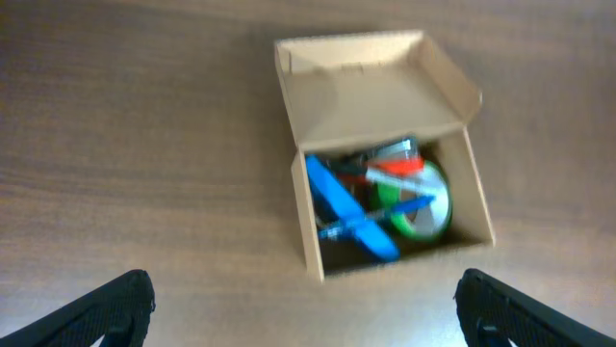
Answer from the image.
How far should I advance the hand so its fingertips are level with the box at 377,88? No need to be exact. Spell it out.
thirty-two centimetres
How far should I advance the hand so its fingertips are level with the green tape roll at 424,229? No need to be exact. Spell it out.
twenty-three centimetres
How far should I advance the hand so its fingertips are level with the marker at 337,229? No need to be exact. Spell it out.
twenty centimetres
With a tolerance of 3.7 centimetres, is the gripper pointed at the box at 377,88? Return a boolean.
false
Tell me the sideways distance I'd have to cover to line up with the green tape roll at 424,229. No need to be exact. Spell it out.
fourteen centimetres right
Left/right offset of the marker at 337,229 with respect to the end effector? No need to be exact. Spell it out.
three centimetres right
